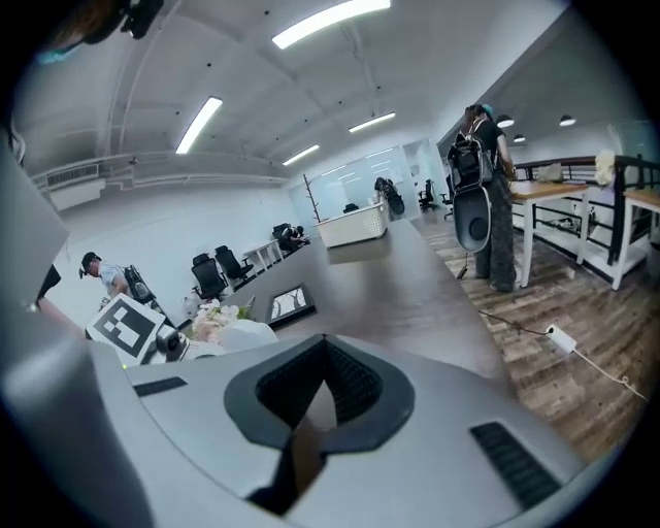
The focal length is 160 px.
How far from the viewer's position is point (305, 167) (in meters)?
4.997

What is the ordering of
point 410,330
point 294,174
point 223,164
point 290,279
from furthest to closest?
point 294,174 > point 223,164 > point 290,279 > point 410,330

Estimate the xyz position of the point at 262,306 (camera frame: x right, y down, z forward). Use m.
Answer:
(-0.192, 0.135, 0.424)

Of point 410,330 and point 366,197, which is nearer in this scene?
point 410,330

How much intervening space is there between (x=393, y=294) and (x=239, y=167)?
5.089 metres

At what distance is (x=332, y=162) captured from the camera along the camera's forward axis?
460.7cm

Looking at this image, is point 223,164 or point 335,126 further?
point 335,126

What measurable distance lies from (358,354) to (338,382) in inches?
1.05

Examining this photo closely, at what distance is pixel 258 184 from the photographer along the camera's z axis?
14.991 feet

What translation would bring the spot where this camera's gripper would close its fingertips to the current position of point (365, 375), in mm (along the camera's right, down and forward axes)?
(24, 1, -44)

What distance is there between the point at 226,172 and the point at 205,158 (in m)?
0.649

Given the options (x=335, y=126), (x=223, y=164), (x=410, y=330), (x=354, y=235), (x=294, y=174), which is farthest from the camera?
(x=294, y=174)

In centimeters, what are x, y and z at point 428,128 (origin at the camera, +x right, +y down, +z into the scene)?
(286.5, -378.9, 319.5)

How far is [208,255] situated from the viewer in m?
2.995

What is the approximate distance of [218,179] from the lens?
3196 millimetres

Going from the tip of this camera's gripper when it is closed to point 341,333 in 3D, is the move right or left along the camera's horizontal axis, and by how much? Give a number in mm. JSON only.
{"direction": "right", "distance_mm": 28}

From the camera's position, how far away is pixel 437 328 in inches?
6.70

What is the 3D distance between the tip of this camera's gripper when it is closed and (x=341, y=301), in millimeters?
219

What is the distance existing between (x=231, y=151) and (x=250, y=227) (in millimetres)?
2253

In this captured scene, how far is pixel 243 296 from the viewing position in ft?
1.856

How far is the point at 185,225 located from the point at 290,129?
363.4 centimetres

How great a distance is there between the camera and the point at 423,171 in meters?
3.929

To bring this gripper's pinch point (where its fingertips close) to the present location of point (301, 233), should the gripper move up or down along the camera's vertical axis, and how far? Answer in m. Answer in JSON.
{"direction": "up", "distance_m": 0.820}

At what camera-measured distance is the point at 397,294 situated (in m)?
0.274

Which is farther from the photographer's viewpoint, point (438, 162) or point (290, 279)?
point (438, 162)

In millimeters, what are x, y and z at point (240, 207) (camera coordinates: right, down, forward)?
(-2453, -1478, 3912)

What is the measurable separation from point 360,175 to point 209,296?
4.956 meters
